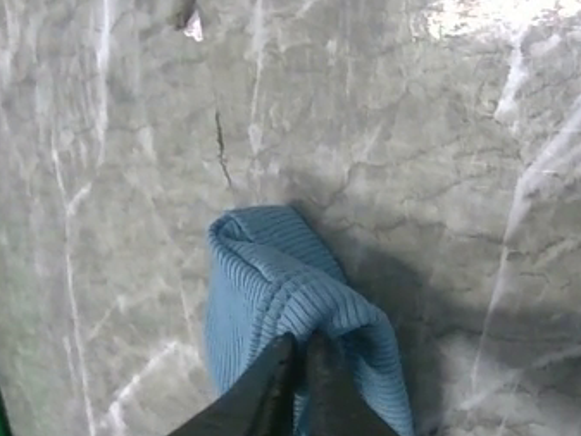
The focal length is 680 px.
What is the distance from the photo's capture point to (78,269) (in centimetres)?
28.7

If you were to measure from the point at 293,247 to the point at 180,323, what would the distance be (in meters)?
0.087

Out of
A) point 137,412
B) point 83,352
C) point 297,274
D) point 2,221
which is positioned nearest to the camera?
point 297,274

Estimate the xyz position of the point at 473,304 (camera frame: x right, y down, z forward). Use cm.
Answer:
(3.9, 1.8, 14.2)

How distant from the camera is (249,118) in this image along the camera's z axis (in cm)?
18.1

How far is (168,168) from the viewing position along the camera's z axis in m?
0.216

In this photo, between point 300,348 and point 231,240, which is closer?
point 300,348

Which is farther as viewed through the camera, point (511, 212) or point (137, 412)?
point (137, 412)

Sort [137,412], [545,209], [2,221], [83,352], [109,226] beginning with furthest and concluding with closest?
1. [2,221]
2. [83,352]
3. [137,412]
4. [109,226]
5. [545,209]

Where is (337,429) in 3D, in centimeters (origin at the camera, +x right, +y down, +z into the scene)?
(0.6, 2.9, 9.0)

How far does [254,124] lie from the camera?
0.180 metres

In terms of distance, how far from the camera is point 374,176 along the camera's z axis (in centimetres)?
15.4

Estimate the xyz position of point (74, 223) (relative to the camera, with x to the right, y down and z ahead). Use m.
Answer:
(-0.086, 0.002, 0.276)

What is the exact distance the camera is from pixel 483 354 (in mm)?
143

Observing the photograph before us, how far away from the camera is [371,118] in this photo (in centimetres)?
15.0

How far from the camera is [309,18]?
0.156 meters

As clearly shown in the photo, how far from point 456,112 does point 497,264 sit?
0.103 feet

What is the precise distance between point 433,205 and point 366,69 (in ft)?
0.107

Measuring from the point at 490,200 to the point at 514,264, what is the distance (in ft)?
0.045

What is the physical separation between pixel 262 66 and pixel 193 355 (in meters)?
0.110

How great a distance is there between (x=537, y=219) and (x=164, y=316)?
15.2cm

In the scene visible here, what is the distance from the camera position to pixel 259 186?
0.607 ft

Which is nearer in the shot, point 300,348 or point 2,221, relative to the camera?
point 300,348
